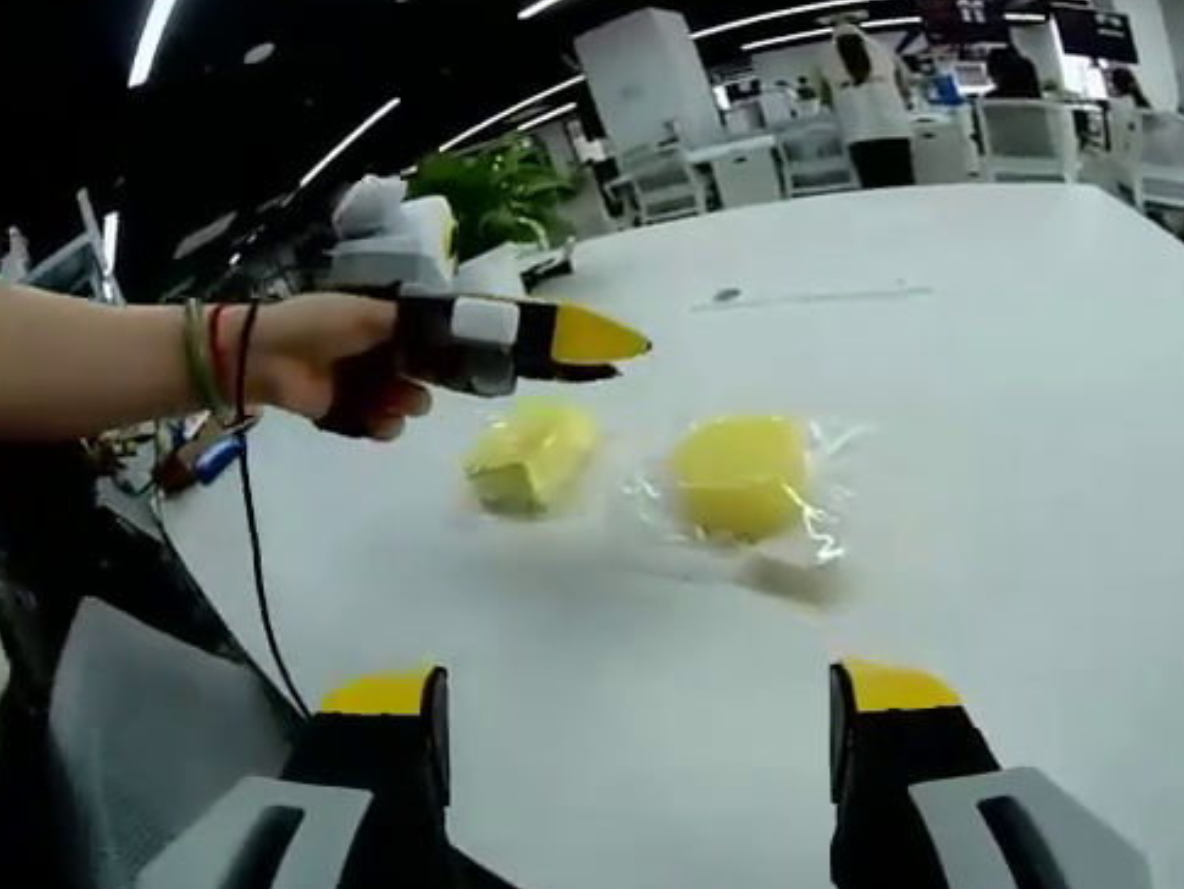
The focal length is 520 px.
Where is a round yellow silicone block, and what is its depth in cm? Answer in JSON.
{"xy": [740, 472], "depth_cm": 27.6}
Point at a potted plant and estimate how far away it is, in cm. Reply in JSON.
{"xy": [506, 191], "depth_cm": 75.6}
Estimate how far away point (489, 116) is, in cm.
497.9
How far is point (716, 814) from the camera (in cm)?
16.3
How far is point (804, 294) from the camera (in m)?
0.547
